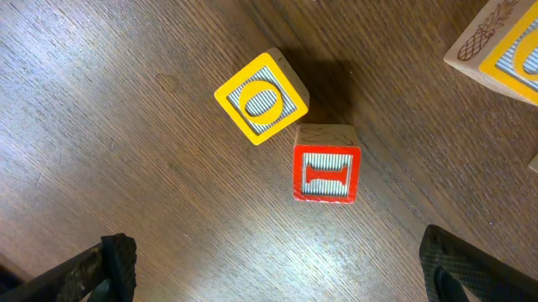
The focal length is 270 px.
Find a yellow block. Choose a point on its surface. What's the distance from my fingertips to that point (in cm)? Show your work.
Where the fingertips would meet: pixel (266, 248), depth ≈ 9.5 cm
Yellow block: pixel (275, 80), depth ≈ 11.3 cm
Forward = object depth - fingertip depth = 11.3 - 9.5 = 1.8 cm
Right of the fingertips ≈ 0.4 cm
Down from the fingertips ≈ -6.3 cm
Total distance = sqrt(forward^2 + right^2 + down^2) = sqrt(1.8^2 + 0.4^2 + (-6.3)^2) = 6.6 cm
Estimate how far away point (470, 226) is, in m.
0.159
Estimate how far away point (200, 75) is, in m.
0.147
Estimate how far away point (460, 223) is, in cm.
15.9
